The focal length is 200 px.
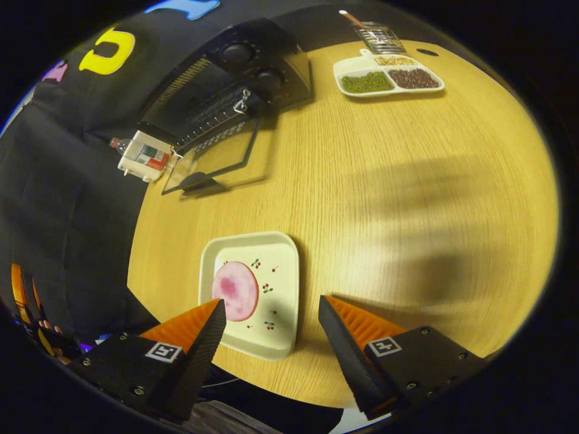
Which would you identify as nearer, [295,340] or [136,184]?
[295,340]

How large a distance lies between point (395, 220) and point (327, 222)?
0.217 feet

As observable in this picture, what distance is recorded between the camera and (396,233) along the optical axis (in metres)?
0.15

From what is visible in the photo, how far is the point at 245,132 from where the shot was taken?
0.25 metres

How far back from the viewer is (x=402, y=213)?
15.1 centimetres

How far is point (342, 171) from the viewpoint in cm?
19.7

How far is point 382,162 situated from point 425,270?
4.82 inches

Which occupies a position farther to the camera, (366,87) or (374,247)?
(366,87)

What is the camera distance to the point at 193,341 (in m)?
0.07

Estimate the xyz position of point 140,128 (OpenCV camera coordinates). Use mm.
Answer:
(-305, -217, 276)

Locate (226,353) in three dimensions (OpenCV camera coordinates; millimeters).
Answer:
(-75, 201, 181)

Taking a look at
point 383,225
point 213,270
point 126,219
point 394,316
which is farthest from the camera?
point 126,219

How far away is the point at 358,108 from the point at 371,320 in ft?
0.86

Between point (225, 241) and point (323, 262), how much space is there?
0.12 m

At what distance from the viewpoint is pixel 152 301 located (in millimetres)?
332

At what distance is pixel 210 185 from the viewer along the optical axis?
283 mm

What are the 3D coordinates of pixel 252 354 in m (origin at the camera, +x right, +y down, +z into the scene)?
(-0.031, 0.153, 0.142)

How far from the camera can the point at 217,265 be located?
0.23 metres

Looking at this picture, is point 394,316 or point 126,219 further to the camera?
point 126,219

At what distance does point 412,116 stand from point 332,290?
0.763 feet

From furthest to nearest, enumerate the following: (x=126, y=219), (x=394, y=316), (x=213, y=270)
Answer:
(x=126, y=219), (x=213, y=270), (x=394, y=316)

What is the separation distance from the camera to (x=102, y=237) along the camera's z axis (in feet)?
2.39

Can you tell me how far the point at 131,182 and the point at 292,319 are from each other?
1.32 metres
